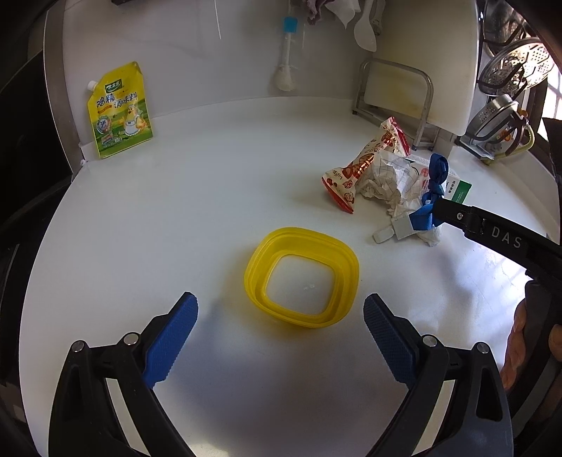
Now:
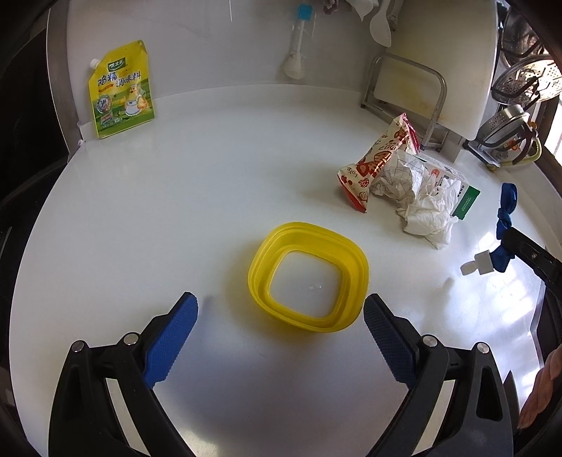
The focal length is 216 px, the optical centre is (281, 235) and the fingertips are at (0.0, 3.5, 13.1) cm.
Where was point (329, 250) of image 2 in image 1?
[321, 252]
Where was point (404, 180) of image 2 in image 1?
[389, 179]
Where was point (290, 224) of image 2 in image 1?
[283, 229]
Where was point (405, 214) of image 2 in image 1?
[394, 214]
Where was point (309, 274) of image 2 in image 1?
[303, 275]
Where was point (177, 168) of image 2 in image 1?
[176, 183]
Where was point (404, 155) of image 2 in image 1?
[387, 155]
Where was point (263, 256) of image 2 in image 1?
[258, 261]
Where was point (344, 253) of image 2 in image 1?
[335, 255]
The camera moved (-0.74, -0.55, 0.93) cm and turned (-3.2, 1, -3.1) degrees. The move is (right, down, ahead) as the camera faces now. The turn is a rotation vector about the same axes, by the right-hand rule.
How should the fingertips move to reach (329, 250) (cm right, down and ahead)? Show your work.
Match in image 1: (321, 252)
Lens distortion: small
With the camera's turn undone = (321, 252) rotated by (3.2, -1, 3.1) degrees = (316, 242)
Disparity in x = 316 - 329 = -13 px
Pixels from centre = 316 - 281 = 35 px
Depth = (focal length * move right - pixels from centre * move ahead) / disparity = (216 * (-0.74) - 35 * 0.93) / (-13) = (-159.84 - 32.55) / (-13) = -192.39 / (-13) = 14.8 cm
Right of the camera = (x - centre x) * depth / focal length = (329 - 281) * 14.8 / 216 = 3.3 cm
Down from the camera = (y - centre y) * depth / focal length = (250 - 235) * 14.8 / 216 = 1.0 cm
From the fingertips = (right, down, depth) - fingertips = (3.3, 1.0, 14.8) - (0.0, 3.5, 13.1) = (3.3, -2.5, 1.7) cm
Is that point where the fingertips would close? no
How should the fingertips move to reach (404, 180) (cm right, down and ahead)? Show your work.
Match in image 1: (389, 179)
Lens distortion: too large to triangulate
Depth ~ 15.9 cm
Right of the camera ~ 10.6 cm
Down from the camera ~ -4.7 cm
From the fingertips = (right, down, depth) - fingertips = (10.6, -4.7, 15.9) - (0.0, 3.5, 13.1) = (10.6, -8.2, 2.8) cm
Is that point where the fingertips would close? no
